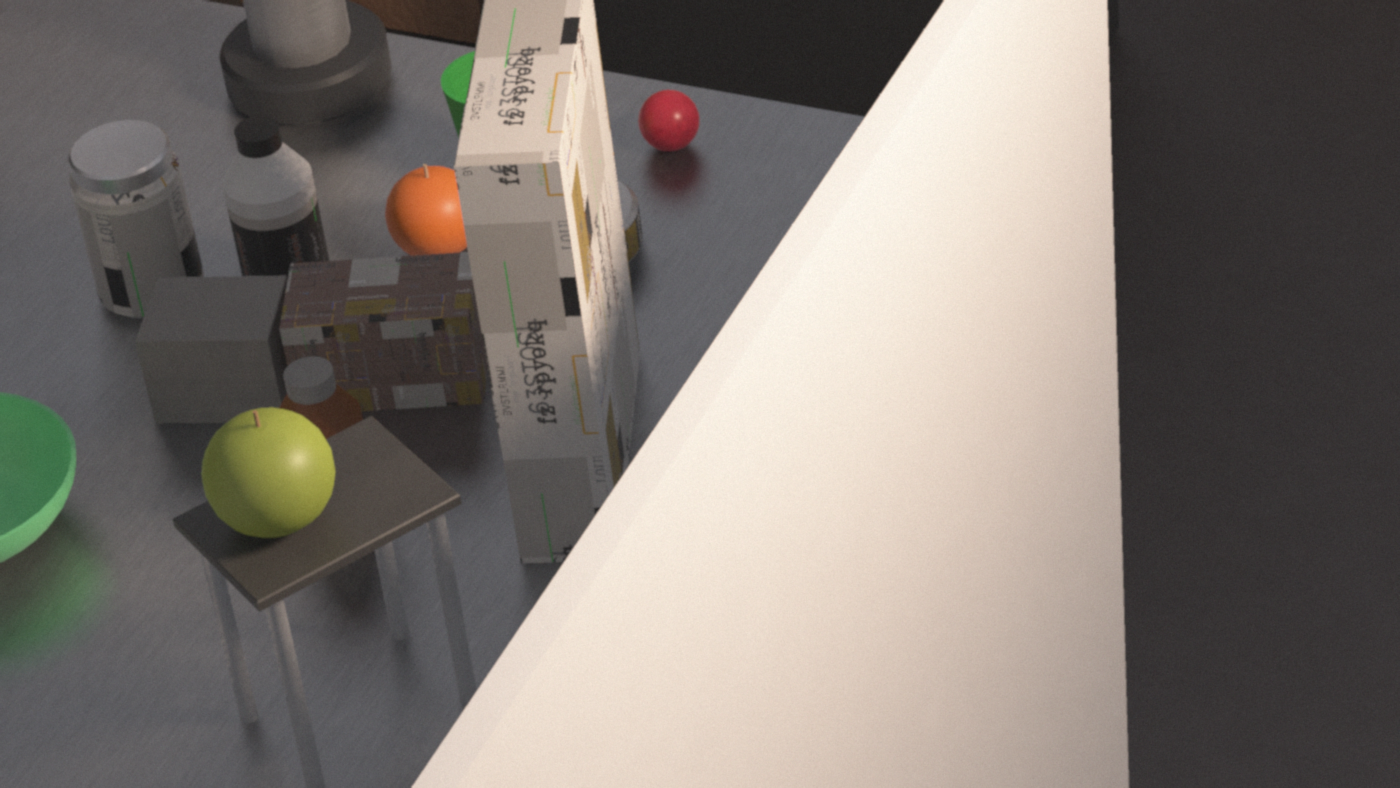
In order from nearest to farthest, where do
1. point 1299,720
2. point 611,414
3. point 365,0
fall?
1. point 611,414
2. point 1299,720
3. point 365,0

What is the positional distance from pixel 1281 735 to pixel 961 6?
1273 mm

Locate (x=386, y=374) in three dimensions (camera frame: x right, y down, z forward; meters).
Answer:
(-0.201, -0.012, 2.311)

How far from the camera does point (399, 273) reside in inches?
91.36

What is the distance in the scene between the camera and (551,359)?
2098 millimetres

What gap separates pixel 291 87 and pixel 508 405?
0.533 m

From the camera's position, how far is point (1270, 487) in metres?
3.511

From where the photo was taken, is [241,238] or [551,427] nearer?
[551,427]

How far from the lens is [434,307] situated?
7.511ft

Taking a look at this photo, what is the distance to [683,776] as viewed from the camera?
1.957 m

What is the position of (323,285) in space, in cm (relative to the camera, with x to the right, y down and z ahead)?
(-24.2, -7.0, 231.8)

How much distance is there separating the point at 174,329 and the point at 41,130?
37.7 cm

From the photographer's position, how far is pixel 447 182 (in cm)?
242.1

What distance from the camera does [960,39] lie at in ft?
7.029

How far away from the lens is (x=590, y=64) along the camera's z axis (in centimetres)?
215.7

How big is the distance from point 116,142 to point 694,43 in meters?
1.435

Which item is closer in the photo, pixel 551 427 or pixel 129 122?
pixel 551 427

